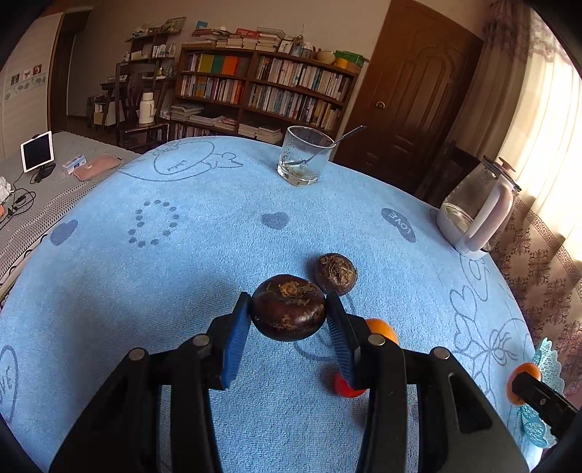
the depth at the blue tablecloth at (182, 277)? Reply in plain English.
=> The z-distance from the camera to the blue tablecloth at (182, 277) is 16.0 centimeters.
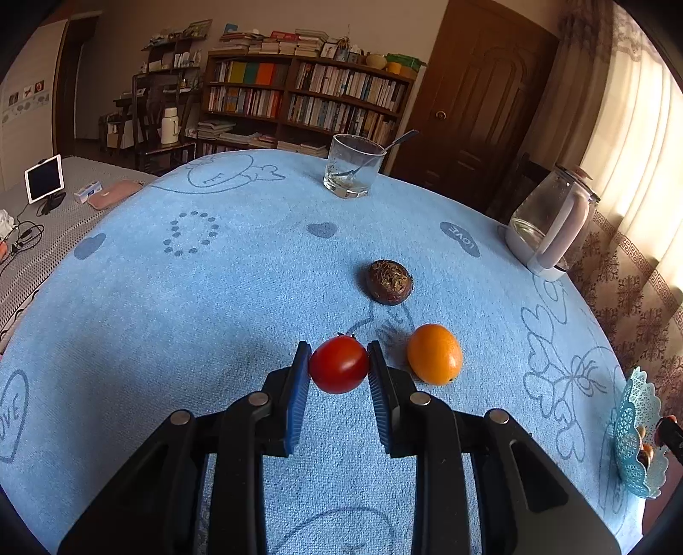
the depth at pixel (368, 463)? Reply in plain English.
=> The z-distance from the camera to pixel (368, 463) is 11.9 centimeters.
